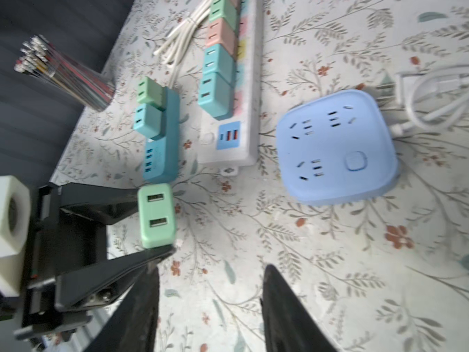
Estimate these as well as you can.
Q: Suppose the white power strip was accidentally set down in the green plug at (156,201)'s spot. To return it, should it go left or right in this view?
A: right
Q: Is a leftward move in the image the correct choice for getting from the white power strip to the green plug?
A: yes
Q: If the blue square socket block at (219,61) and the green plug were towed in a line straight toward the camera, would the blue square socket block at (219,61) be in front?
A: no
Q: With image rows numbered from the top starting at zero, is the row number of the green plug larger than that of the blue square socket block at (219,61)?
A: yes
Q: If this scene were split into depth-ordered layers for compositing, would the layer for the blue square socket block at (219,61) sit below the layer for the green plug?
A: yes
